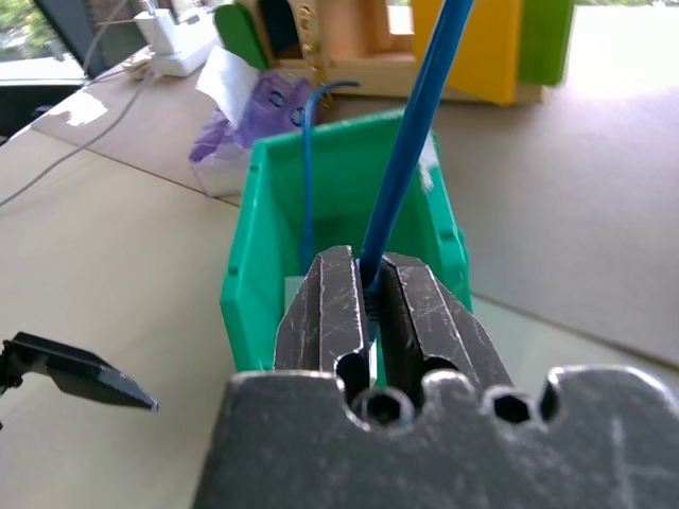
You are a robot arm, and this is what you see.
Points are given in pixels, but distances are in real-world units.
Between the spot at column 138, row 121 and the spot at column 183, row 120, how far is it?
Best guess: 9.6 cm.

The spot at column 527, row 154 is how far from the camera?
Maybe 34.4 cm.

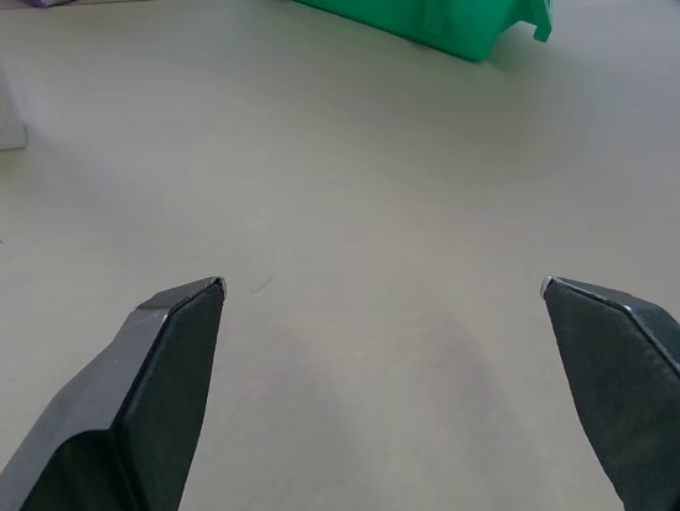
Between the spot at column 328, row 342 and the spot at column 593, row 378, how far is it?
Best guess: 7.5 cm.

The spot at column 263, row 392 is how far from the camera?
Maybe 12.8 cm.

